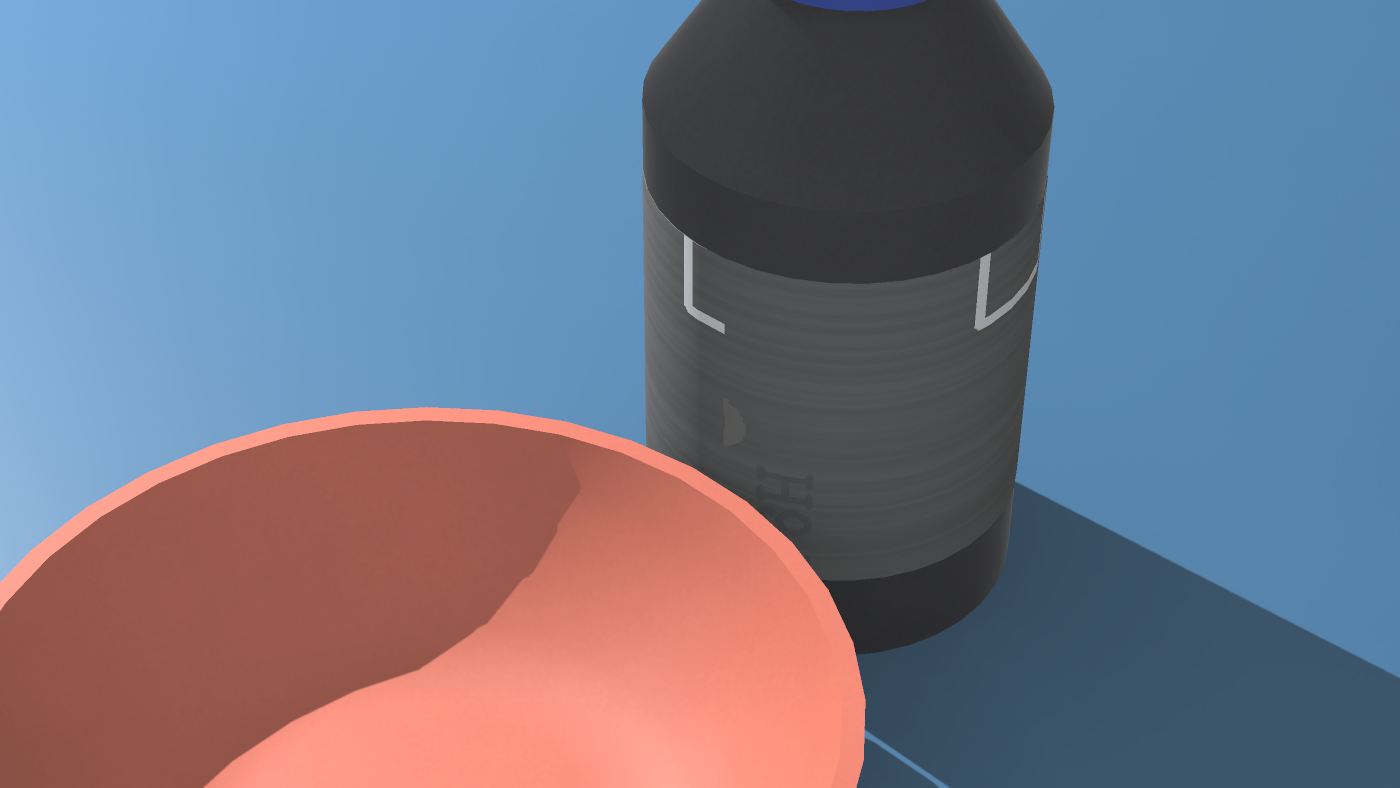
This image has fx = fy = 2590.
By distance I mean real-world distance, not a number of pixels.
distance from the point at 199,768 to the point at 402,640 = 35 millimeters
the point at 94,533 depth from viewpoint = 355 millimeters
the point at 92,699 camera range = 350 millimeters
